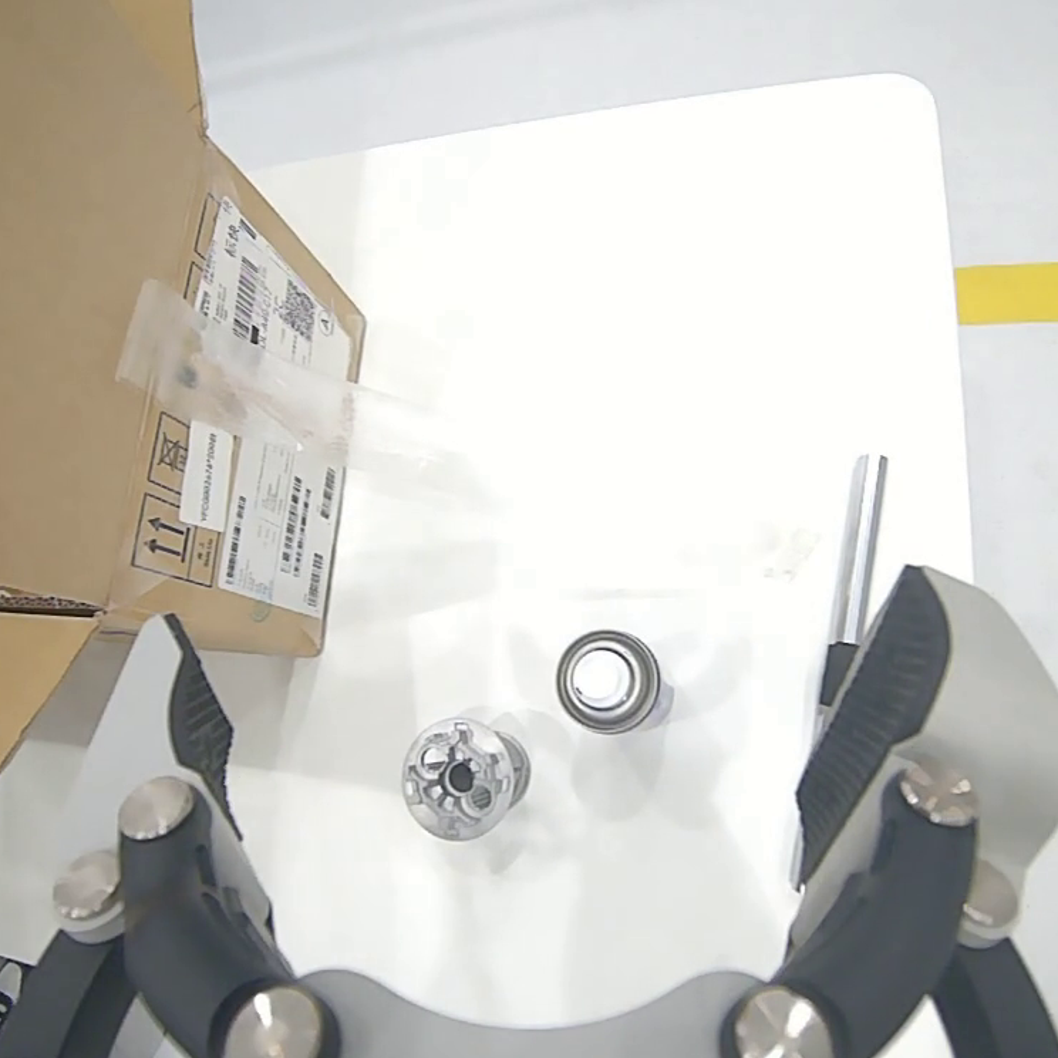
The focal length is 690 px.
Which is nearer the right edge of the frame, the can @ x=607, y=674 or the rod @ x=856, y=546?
The rod

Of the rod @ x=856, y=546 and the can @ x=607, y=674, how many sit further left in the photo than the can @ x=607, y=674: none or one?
None

